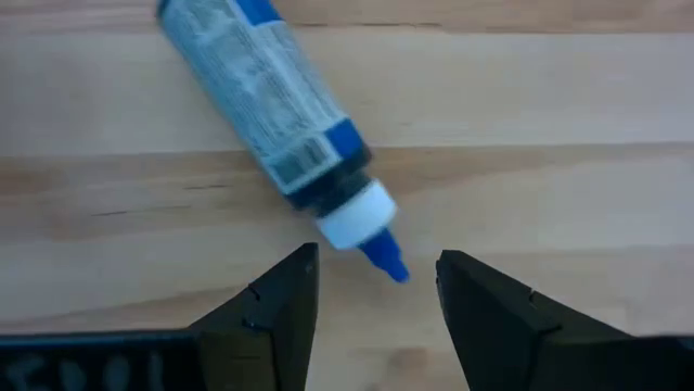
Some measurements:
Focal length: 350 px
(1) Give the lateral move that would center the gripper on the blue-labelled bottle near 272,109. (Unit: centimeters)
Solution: 3.4 to the left
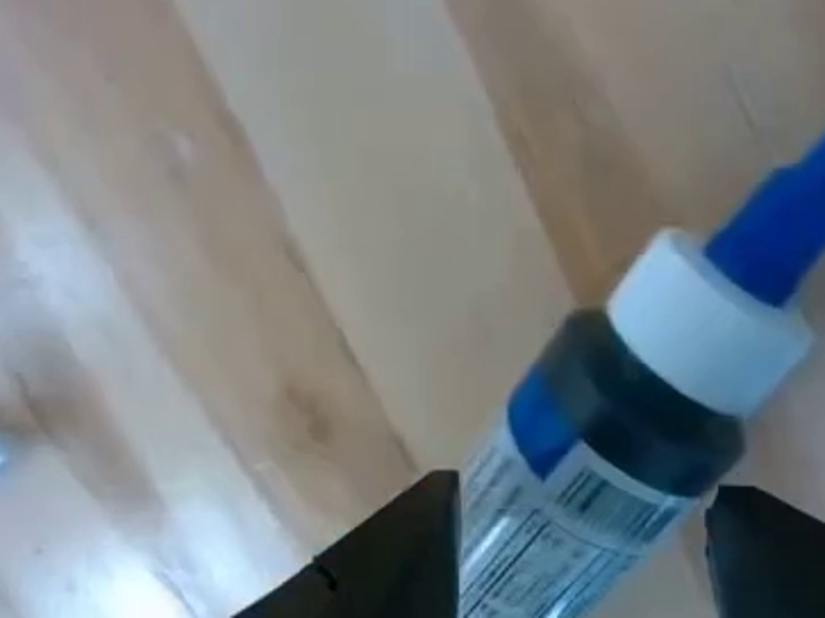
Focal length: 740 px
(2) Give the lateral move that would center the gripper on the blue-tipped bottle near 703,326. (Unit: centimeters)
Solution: 1.4 to the right
